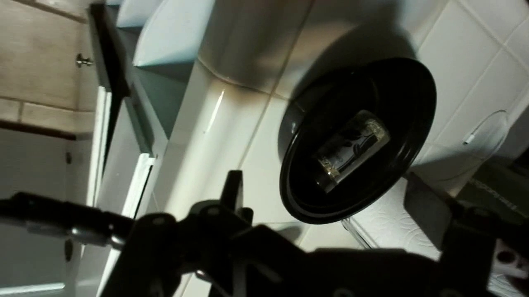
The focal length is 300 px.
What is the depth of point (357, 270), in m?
0.09
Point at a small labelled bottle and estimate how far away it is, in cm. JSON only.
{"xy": [361, 138], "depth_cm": 31.2}
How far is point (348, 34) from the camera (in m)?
0.27
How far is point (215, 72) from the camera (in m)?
0.24
